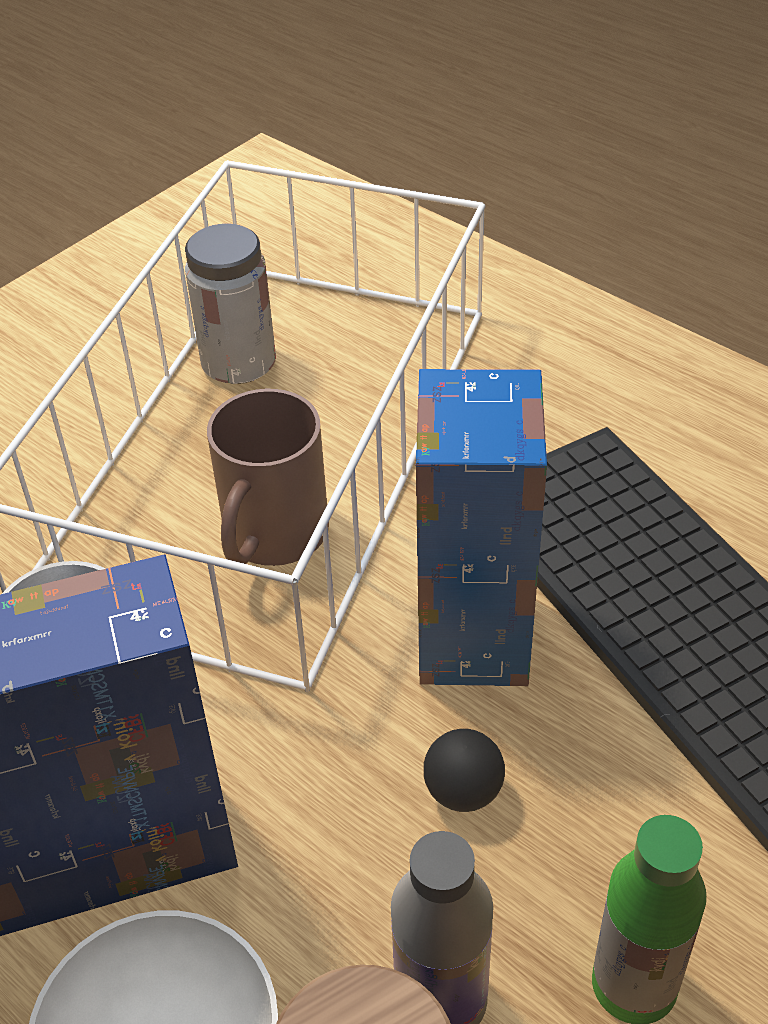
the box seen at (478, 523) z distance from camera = 0.751 m
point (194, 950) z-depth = 0.722 m
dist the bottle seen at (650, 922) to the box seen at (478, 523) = 0.235 m
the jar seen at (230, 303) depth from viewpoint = 1.009 m
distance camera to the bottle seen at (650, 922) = 0.632 m
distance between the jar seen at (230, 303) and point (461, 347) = 0.196 m
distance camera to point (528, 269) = 1.169 m
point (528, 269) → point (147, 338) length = 0.336 m
